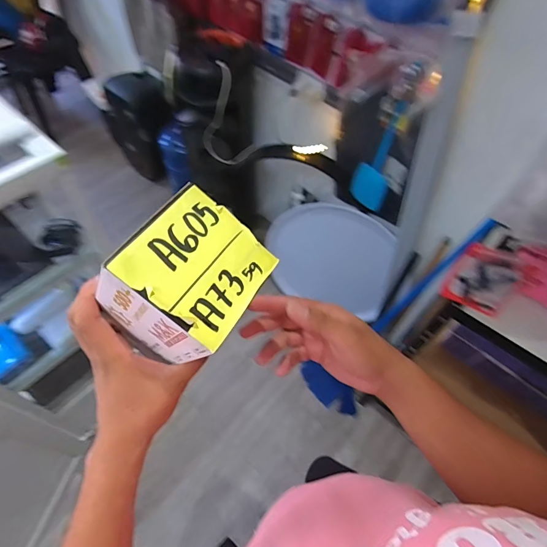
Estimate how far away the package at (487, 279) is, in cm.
67.9
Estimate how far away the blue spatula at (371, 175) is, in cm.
110.1
